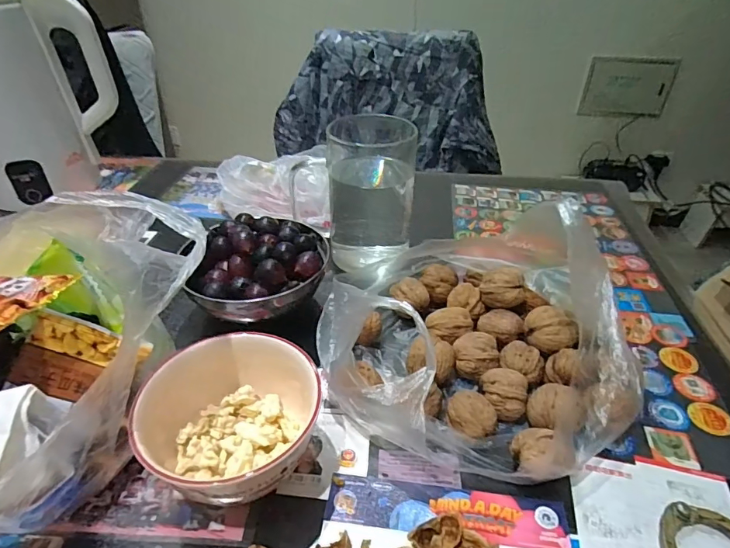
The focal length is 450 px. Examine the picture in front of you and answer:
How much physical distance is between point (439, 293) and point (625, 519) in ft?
0.743

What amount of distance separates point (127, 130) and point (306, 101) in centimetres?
42.1

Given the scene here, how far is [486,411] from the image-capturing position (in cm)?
31.8

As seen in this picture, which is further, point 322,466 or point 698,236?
point 698,236

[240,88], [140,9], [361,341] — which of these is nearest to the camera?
[361,341]

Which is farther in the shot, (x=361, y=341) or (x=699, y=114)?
(x=699, y=114)

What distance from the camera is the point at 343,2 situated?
187.3 centimetres

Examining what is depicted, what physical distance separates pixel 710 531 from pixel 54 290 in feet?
1.481

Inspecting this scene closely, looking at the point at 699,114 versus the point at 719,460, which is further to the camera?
the point at 699,114

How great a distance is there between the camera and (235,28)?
69.89 inches

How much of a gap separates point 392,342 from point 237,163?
33.2 centimetres

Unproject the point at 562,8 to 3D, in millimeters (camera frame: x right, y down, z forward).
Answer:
(863, -1160, 1974)

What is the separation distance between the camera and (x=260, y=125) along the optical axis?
201.7cm

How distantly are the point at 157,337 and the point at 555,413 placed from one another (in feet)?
0.999

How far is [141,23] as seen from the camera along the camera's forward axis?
161.1 cm

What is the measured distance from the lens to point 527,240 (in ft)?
1.279

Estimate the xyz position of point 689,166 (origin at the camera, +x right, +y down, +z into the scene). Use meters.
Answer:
(1.470, -0.487, 2.043)

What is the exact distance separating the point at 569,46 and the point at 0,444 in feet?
7.949

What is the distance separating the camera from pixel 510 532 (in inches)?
11.21

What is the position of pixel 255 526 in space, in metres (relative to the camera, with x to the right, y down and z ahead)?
(-0.069, 0.159, 0.284)

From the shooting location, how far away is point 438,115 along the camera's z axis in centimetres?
114.3

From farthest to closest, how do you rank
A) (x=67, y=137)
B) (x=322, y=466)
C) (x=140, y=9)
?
1. (x=140, y=9)
2. (x=67, y=137)
3. (x=322, y=466)

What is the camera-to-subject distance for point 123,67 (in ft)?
3.208
